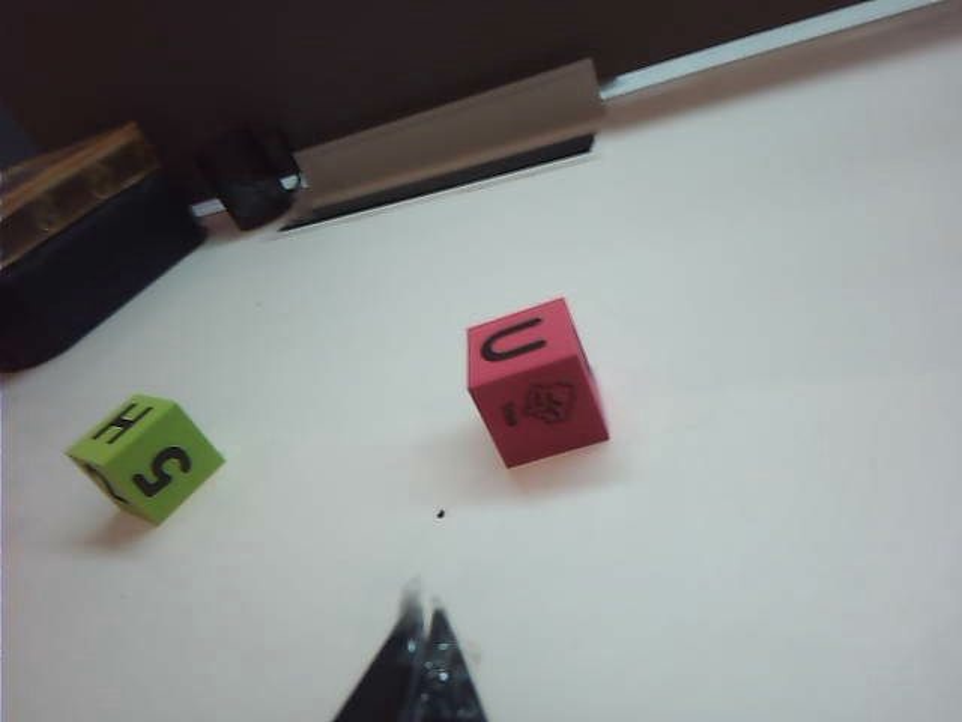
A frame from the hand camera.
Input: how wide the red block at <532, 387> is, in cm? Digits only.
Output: 5.2
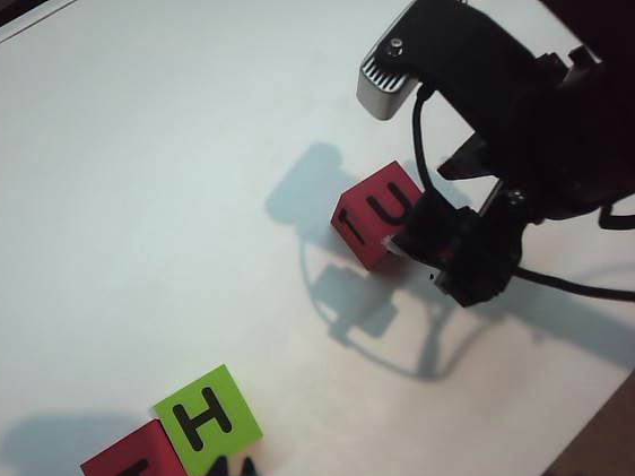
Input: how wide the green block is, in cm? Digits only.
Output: 5.0
